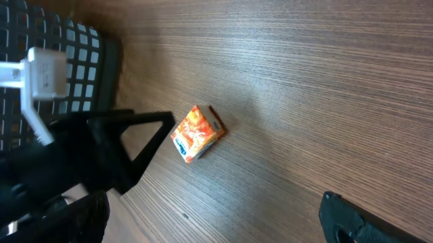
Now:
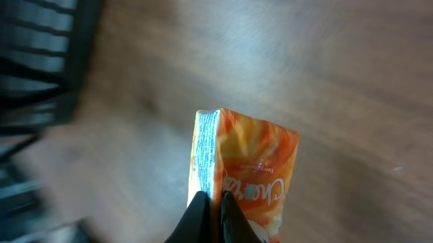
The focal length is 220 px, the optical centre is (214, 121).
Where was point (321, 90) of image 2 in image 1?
[278, 138]
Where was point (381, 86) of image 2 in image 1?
[318, 135]
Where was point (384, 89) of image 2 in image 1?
[320, 137]
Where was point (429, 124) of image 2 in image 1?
[353, 163]
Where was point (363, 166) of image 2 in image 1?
[314, 197]
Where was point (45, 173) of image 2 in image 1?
hidden
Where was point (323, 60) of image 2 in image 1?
[276, 115]
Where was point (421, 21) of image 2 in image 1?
[335, 86]
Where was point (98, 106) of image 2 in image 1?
hidden
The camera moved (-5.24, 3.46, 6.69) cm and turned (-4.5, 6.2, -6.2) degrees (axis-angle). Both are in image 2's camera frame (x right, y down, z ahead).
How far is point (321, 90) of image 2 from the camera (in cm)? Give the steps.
Match in image 1: (278, 138)
Lens distortion: small
Corrected for the turn = (278, 138) rotated by (4.5, -6.2, 6.2) degrees = (251, 126)
Disparity in x = 251 - 321 = -70 px
Pixels from centre = 251 - 214 = 37 px
Depth = (focal length · move right - pixels from centre · move ahead) / disparity = (220 · (-5.24) - 37 · 6.69) / (-70) = (-1152.8 - 247.53) / (-70) = -1400.33 / (-70) = 20.0 cm
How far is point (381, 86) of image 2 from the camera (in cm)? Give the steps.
Match in image 1: (318, 135)
Lens distortion: small
Corrected for the turn = (318, 135) rotated by (4.5, -6.2, 6.2) degrees = (289, 127)
Disparity in x = 289 - 381 = -92 px
Pixels from centre = 289 - 214 = 75 px
Depth = (focal length · move right - pixels from centre · move ahead) / disparity = (220 · (-5.24) - 75 · 6.69) / (-92) = (-1152.8 - 501.75) / (-92) = -1654.55 / (-92) = 18.0 cm
